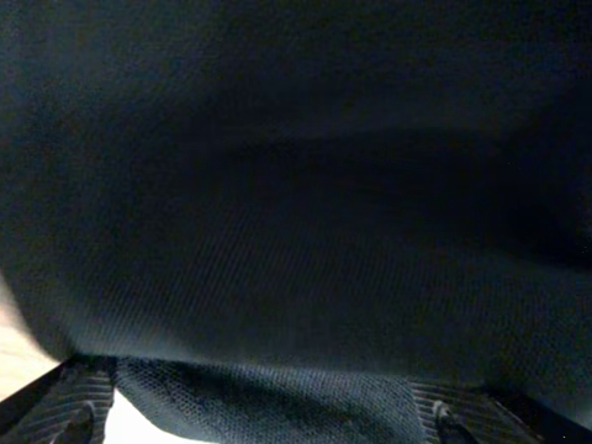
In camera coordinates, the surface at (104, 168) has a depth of 73 mm.
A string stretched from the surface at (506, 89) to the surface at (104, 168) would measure 76 mm.
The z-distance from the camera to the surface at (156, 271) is 77 mm.
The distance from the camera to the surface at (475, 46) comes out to 72 mm.
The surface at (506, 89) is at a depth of 75 mm.
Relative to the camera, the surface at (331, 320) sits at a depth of 80 mm.
